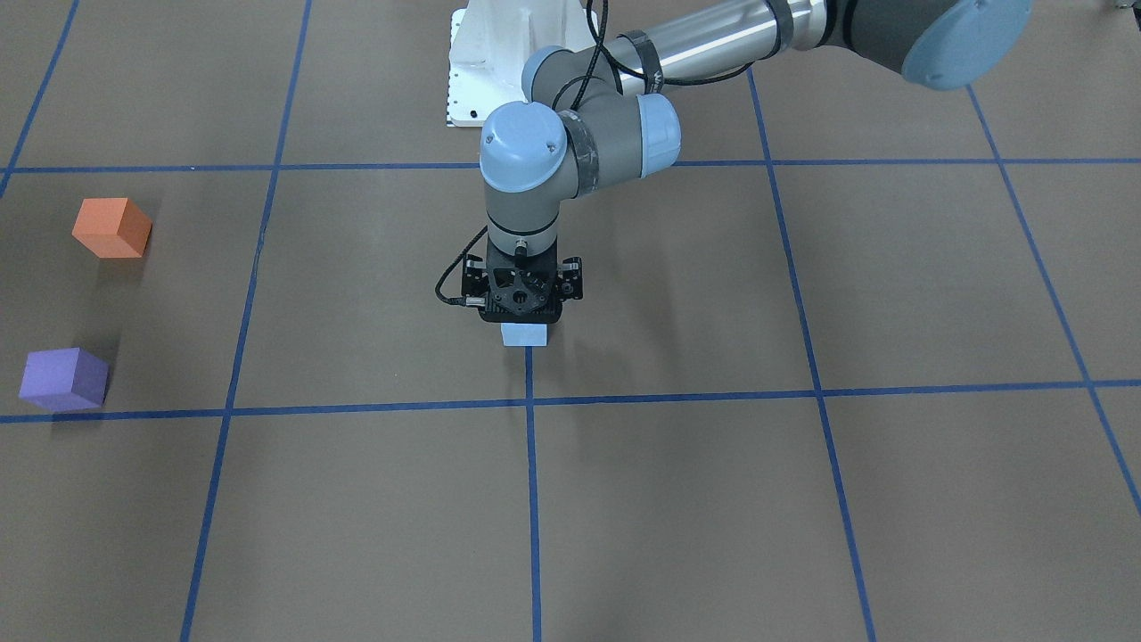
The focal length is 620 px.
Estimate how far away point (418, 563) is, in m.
0.748
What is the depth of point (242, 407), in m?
0.813
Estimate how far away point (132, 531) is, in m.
0.745
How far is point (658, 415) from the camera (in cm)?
83.5
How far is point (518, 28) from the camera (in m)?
0.921
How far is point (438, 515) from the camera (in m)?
0.772
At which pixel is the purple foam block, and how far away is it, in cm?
(55, 380), 75.3 cm
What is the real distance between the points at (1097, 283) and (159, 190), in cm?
146.2
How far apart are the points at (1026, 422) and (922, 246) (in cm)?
29.4
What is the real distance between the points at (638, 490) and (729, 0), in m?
0.601
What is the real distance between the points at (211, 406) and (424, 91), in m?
0.605
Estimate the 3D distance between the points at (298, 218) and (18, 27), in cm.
66.1
